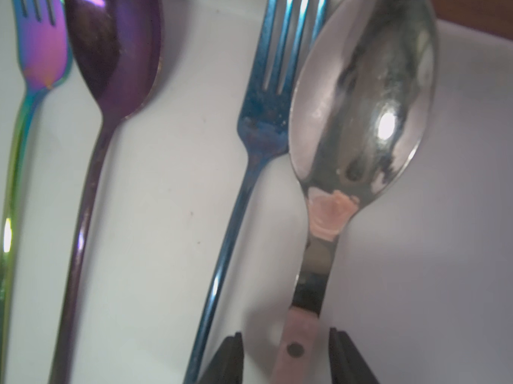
Q1. Which direction, left or right as seen in the image, should the rainbow fork located at (37, 52) be nudged to get it closer to the blue fork located at (269, 106)?
A1. Right.

Q2. Along the image's horizontal, which way should someone push the dark purple spoon located at (113, 55) to move it toward the blue fork located at (269, 106), left or right?
A2. Right.

Q3. To set a block down between the dark purple spoon located at (113, 55) and the silver spoon located at (363, 106) in the image, which side of the silver spoon located at (363, 106) should it go on, right or left?
A3. Left.

Q4. Using column numbers that increase to the right, is the column of the silver spoon located at (363, 106) the smaller number compared with the rainbow fork located at (37, 52)?
A4. No.

